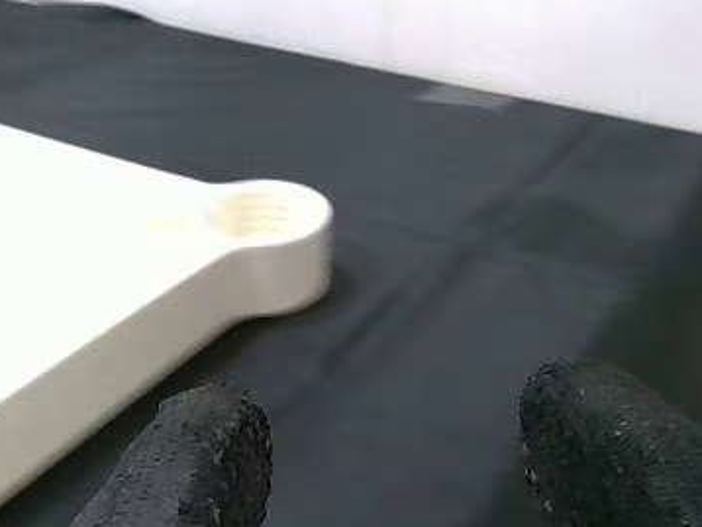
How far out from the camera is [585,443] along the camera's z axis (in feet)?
0.267

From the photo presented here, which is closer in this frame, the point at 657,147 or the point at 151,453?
the point at 151,453

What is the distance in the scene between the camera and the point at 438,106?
544 millimetres

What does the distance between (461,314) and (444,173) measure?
0.145 meters

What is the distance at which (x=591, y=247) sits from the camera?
0.378 m

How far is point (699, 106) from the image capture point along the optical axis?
1.629ft

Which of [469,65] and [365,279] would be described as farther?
[469,65]

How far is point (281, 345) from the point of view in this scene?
306 millimetres

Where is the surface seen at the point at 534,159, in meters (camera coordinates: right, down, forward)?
(0.104, -0.059, 0.465)

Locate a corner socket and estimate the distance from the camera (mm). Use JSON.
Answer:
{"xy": [259, 222], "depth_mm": 341}

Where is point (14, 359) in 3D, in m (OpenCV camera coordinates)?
(-0.108, 0.031, 0.254)

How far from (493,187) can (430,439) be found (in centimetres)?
20.7

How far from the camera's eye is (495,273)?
355 mm

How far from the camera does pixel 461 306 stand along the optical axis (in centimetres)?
33.1

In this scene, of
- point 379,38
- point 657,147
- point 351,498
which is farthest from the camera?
point 379,38

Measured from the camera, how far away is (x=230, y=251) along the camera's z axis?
1.029 feet

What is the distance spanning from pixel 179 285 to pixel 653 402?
231 millimetres

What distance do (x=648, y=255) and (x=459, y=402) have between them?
148mm
